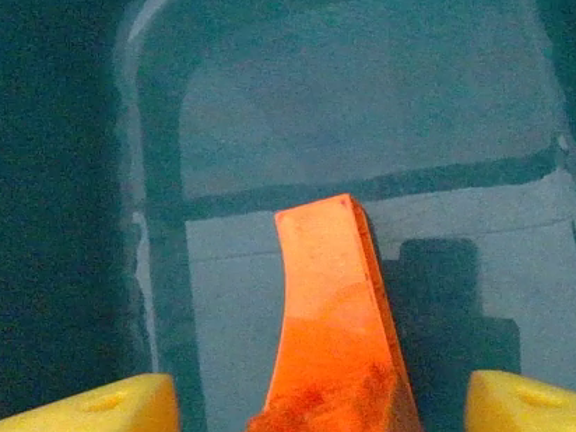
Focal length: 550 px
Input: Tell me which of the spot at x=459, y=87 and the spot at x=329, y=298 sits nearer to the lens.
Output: the spot at x=329, y=298
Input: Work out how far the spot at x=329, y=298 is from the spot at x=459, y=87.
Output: 7.7 centimeters
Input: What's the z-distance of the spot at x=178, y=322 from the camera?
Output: 17.2 centimeters
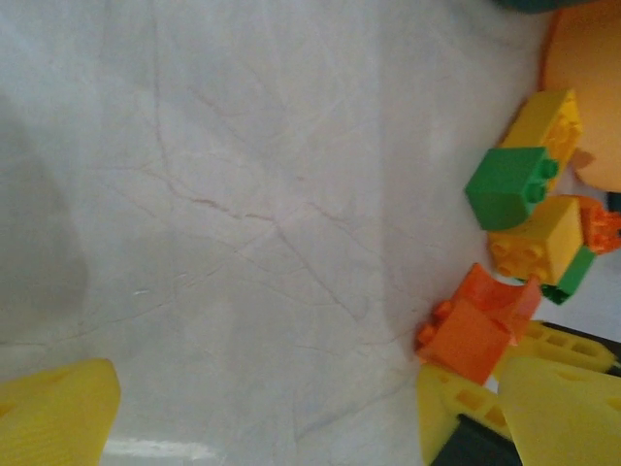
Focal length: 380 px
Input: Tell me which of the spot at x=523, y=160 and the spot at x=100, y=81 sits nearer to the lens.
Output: the spot at x=100, y=81
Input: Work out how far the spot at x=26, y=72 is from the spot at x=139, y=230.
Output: 4.3 centimeters
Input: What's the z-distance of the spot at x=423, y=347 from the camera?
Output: 17.8 centimeters
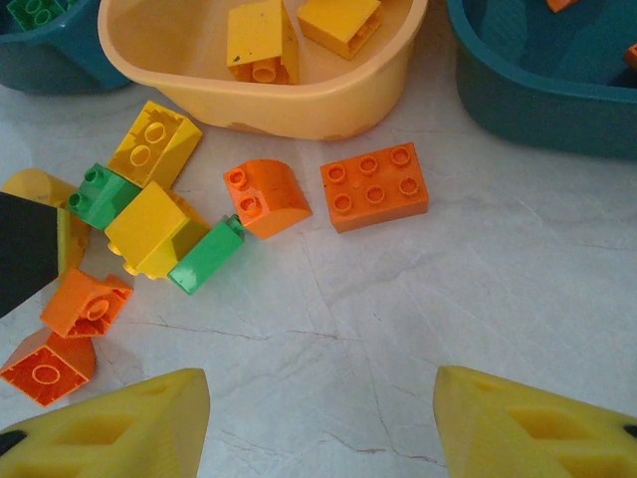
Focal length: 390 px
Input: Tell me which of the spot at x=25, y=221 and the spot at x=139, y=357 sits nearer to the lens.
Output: the spot at x=25, y=221
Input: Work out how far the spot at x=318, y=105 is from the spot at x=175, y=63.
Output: 12.6 centimeters
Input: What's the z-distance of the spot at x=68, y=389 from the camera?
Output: 21.1 centimeters
